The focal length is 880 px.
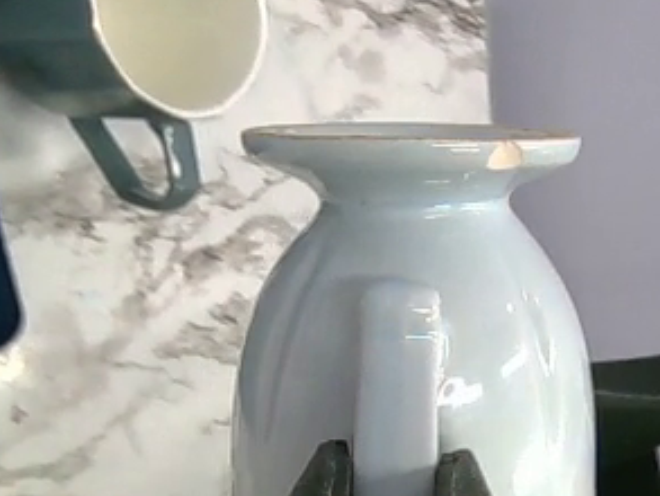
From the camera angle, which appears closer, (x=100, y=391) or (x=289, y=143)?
(x=289, y=143)

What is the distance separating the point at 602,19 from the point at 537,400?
1.920 ft

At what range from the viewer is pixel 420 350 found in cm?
13.8

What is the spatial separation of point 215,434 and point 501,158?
15.63 inches

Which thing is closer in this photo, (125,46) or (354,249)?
(354,249)

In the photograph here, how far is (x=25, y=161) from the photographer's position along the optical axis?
0.431m

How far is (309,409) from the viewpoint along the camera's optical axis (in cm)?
15.8

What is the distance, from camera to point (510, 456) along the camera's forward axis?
152mm

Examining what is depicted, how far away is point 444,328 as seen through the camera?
149mm

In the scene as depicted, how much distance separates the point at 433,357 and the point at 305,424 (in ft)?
0.107

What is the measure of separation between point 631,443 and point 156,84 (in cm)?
23.2

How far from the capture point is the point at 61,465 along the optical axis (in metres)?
0.447

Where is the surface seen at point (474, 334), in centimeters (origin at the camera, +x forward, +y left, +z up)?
(15.0, -2.5, -1.5)

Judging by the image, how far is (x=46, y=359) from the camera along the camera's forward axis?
1.443 feet

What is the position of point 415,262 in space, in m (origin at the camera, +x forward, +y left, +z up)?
(0.154, -0.015, -0.003)

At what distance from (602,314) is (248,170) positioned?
354 millimetres

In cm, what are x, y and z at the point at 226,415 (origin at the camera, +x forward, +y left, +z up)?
(52.1, 6.0, -9.9)

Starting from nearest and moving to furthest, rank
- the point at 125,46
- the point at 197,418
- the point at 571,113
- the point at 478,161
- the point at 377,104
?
1. the point at 478,161
2. the point at 125,46
3. the point at 197,418
4. the point at 377,104
5. the point at 571,113

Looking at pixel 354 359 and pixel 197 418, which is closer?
pixel 354 359

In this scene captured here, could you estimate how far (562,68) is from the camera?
2.318 feet

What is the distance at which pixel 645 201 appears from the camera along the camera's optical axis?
26.77 inches

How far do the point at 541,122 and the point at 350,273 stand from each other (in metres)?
0.606

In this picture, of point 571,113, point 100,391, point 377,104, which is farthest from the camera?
point 571,113
